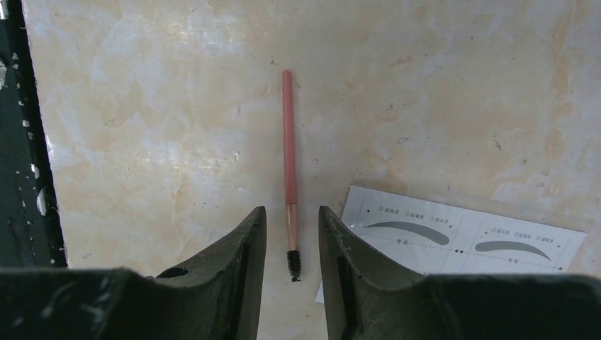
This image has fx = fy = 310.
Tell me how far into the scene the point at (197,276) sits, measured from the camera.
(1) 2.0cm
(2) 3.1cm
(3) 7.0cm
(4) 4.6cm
(3)
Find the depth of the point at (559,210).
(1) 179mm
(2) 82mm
(1)
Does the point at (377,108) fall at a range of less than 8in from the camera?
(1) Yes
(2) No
(1)
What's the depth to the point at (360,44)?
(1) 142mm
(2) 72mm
(1)
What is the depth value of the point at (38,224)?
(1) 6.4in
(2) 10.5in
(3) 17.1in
(1)
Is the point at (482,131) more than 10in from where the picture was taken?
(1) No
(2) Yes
(1)
